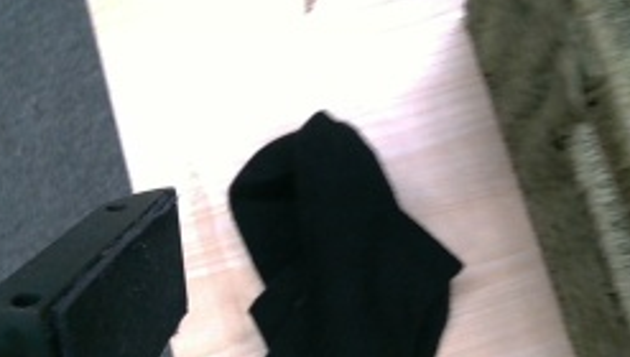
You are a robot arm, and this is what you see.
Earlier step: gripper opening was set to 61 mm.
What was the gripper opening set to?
61 mm
Can you tell me which is farther away, point (598, 276) or point (386, 340)? Tell me briefly.
Farther: point (386, 340)
depth from camera for the black sock at (340, 320)
Tell me briefly.
Somewhere near 235 millimetres.
ok so point (457, 11) and point (345, 348), which one is further away from the camera in this shot
Tell me briefly.
My answer is point (457, 11).
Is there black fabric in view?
Yes, there is.
Please tell me the depth of point (559, 207) as seen from the camera. Tell me briefly.
The depth is 203 millimetres.
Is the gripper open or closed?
Can't tell; only one finger shows.
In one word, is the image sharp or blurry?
Blurry
